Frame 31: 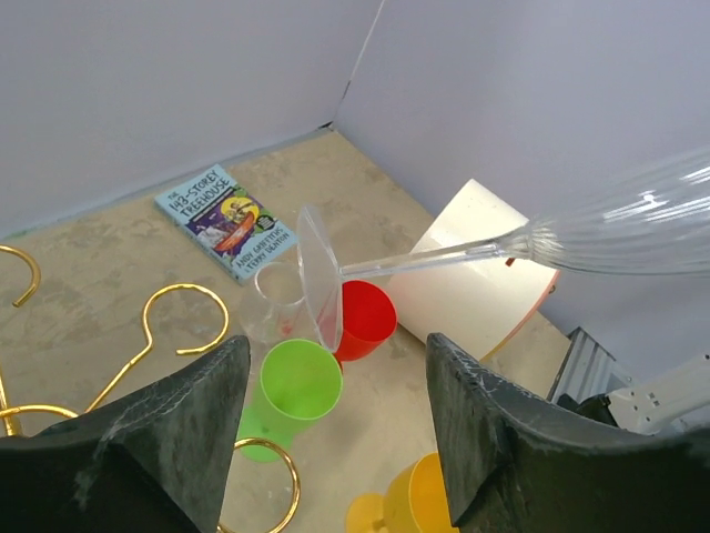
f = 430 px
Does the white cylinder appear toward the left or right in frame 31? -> right
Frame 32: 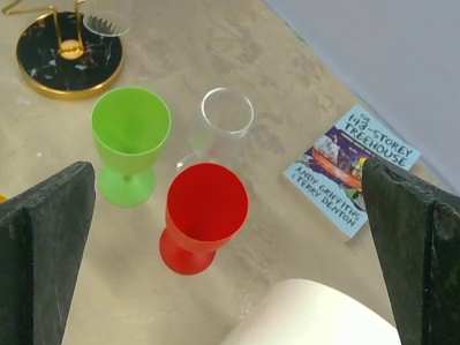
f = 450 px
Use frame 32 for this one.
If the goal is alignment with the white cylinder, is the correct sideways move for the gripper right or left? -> right
